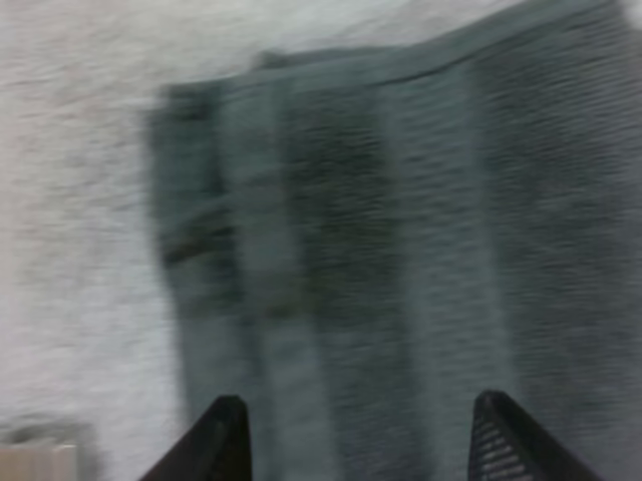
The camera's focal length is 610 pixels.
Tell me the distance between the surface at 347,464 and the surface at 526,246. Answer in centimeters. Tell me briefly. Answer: A string stretched from the surface at 347,464 to the surface at 526,246 would measure 10.2 centimetres.
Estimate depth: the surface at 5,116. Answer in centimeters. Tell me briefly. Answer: Seen from the camera, the surface at 5,116 lies at a depth of 22.2 centimetres.
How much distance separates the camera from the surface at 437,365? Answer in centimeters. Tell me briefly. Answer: The surface at 437,365 appears at a camera distance of 22.0 centimetres.
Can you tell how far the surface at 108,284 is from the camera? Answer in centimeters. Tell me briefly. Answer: The surface at 108,284 appears at a camera distance of 23.0 centimetres.
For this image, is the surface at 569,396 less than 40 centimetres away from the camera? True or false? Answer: true
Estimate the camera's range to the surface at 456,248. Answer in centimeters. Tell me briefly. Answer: From the lens, the surface at 456,248 is about 21.6 centimetres away.
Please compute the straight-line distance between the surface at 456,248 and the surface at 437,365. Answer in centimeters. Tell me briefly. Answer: Measured in 3D, the distance from the surface at 456,248 to the surface at 437,365 is 4.3 centimetres.
